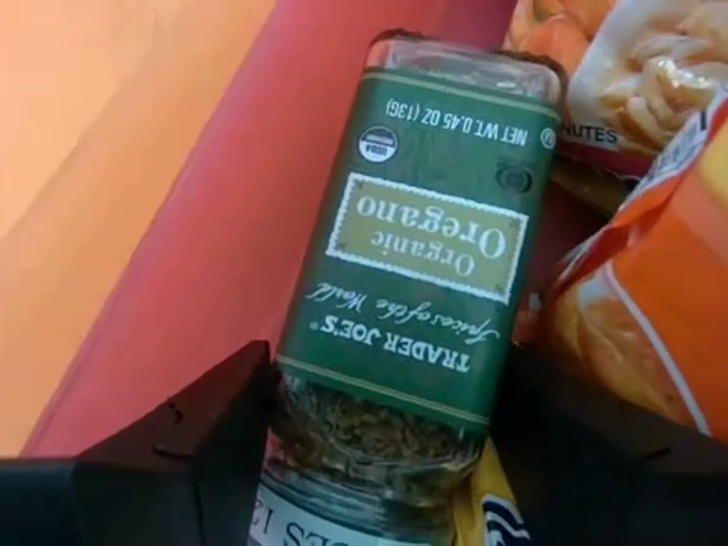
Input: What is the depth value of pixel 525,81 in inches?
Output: Approx. 4 inches.
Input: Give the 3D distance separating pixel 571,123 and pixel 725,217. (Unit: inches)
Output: Approx. 2 inches.
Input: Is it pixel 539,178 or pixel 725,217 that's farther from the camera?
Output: Pixel 539,178.
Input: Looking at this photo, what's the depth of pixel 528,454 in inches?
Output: Approx. 3 inches.
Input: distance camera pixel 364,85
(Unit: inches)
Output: Approx. 4 inches.
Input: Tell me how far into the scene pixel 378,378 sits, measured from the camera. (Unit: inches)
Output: Approx. 3 inches.
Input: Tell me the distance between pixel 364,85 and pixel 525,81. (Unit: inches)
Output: Approx. 1 inch.
